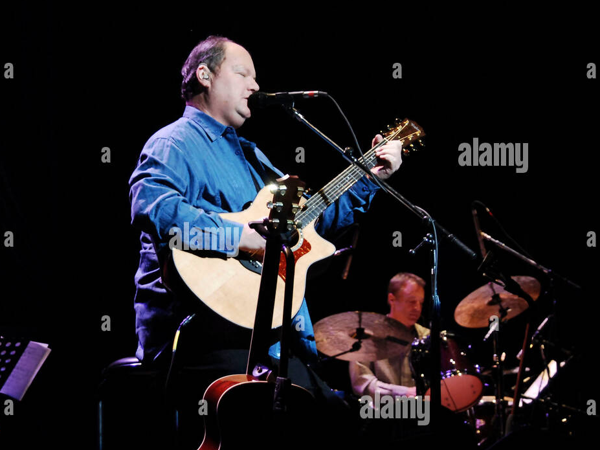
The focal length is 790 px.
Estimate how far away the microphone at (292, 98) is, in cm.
288.5
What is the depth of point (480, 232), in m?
5.014
